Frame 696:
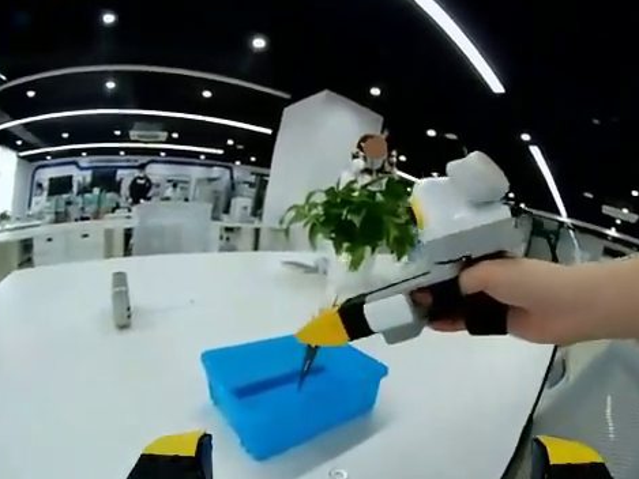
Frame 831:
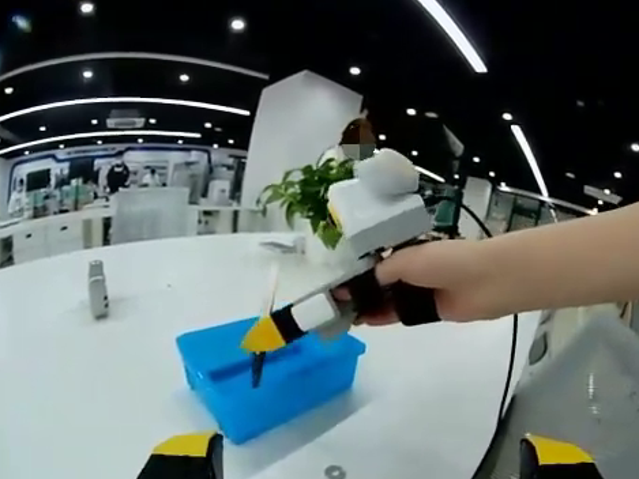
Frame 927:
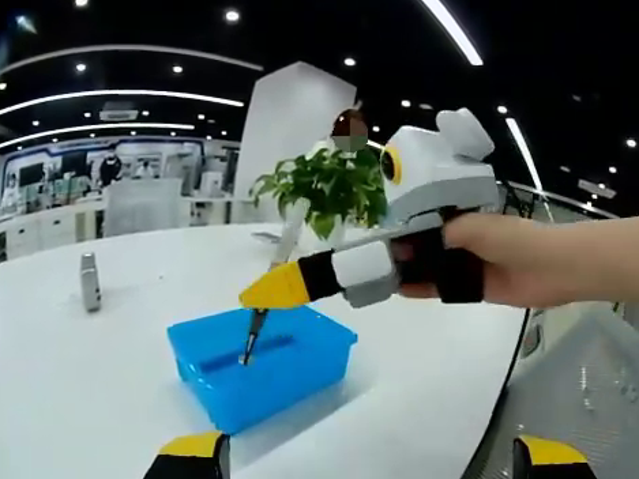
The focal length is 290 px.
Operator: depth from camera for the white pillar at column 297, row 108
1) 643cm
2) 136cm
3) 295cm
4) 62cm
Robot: 3)
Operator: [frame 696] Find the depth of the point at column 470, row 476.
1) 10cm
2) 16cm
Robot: 2)
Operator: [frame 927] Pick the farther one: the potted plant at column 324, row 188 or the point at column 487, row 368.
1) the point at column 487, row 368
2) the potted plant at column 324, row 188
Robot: 2)
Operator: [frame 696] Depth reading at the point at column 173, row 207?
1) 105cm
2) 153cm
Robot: 2)
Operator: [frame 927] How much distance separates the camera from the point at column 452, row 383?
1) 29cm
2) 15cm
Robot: 1)
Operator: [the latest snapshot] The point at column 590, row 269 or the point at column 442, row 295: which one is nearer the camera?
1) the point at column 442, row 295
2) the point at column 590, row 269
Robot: 2)
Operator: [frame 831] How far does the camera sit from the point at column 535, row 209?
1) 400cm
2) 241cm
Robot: 1)
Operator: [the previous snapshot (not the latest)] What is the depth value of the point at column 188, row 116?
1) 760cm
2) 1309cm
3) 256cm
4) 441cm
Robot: 4)
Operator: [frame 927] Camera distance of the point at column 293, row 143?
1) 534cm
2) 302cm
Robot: 2)
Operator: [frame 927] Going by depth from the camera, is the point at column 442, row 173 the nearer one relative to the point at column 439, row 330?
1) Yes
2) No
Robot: 1)
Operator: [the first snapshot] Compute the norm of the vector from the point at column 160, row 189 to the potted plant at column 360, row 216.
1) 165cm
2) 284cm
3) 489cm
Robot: 3)
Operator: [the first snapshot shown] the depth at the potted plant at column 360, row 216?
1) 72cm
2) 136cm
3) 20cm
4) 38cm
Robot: 1)
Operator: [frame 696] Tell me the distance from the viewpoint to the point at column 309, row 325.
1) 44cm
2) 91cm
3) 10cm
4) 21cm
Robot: 4)
